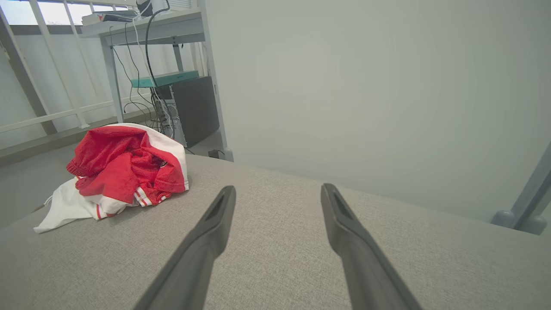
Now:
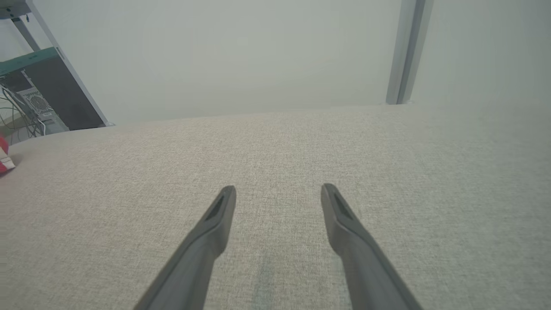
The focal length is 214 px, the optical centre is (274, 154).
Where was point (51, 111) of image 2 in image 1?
[177, 119]
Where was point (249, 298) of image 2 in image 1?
out of view
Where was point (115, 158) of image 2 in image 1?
[279, 215]
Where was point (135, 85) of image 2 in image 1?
[260, 125]
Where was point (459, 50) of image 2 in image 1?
out of view
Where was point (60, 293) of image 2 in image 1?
out of view
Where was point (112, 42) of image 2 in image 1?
[256, 90]
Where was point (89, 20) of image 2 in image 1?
[246, 69]
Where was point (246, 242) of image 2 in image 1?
out of view
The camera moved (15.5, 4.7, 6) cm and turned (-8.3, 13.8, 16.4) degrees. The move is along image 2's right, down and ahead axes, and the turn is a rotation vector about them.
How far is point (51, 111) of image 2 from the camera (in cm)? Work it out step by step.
Match in image 1: (177, 119)
Lens distortion: too large to triangulate
Depth ≈ 90.4 cm
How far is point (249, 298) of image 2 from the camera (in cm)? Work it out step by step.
Match in image 1: out of view, so can't triangulate
Depth ≈ 12.5 cm
